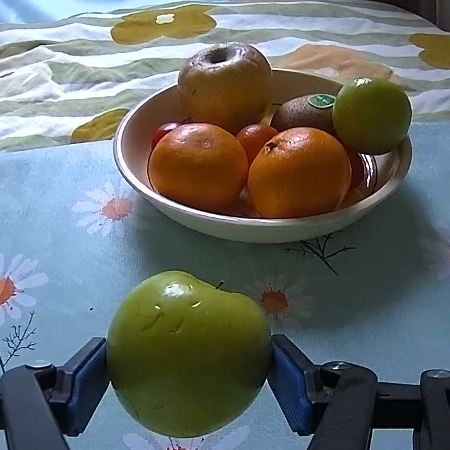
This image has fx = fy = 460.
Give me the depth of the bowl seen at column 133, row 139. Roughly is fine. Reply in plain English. Close to 31cm.
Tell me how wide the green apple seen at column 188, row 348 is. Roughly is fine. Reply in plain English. About 5cm across.
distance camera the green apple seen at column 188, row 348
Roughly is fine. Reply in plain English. Its depth is about 12cm.
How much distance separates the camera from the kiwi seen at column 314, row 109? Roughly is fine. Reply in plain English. About 30cm from the camera.
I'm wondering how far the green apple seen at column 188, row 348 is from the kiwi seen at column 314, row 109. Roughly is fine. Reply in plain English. Roughly 23cm.
